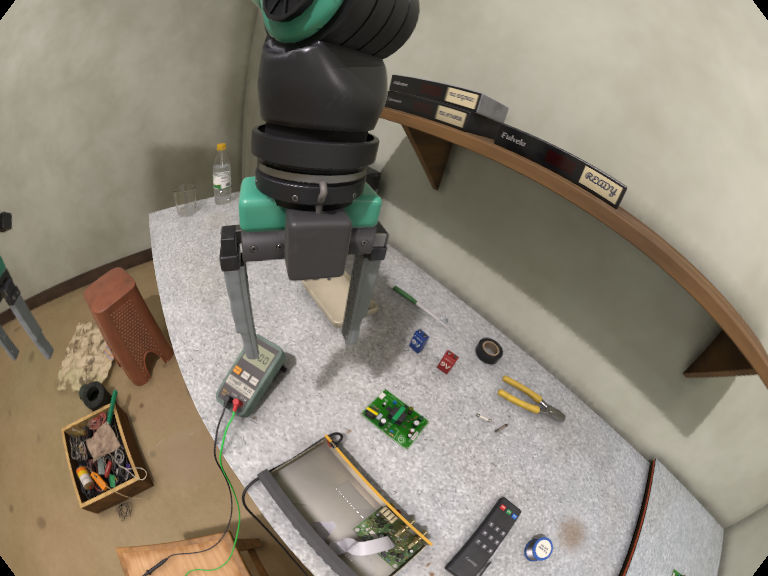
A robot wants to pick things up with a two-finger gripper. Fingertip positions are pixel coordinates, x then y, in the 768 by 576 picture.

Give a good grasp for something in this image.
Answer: [[529, 419], [536, 391]]

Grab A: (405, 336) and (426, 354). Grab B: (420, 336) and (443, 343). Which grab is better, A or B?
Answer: A

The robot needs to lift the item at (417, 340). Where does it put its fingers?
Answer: [[405, 339], [429, 348]]

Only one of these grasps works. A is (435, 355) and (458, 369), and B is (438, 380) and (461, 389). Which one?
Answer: A

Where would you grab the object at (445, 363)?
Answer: [[434, 356], [456, 373]]

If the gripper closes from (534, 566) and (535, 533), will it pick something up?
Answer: Yes

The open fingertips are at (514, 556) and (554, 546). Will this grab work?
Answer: Yes

